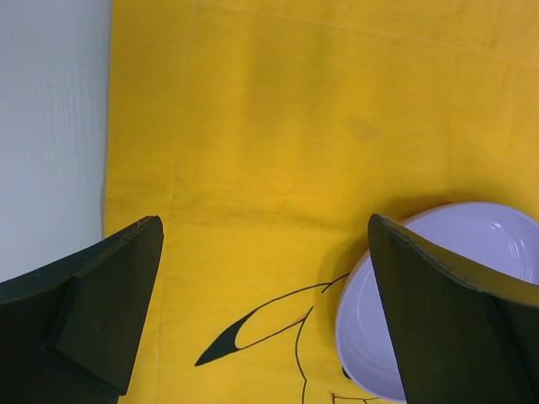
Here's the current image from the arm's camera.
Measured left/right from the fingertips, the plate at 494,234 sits 0.191 meters to the right.
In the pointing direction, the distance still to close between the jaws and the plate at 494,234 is 0.080 meters.
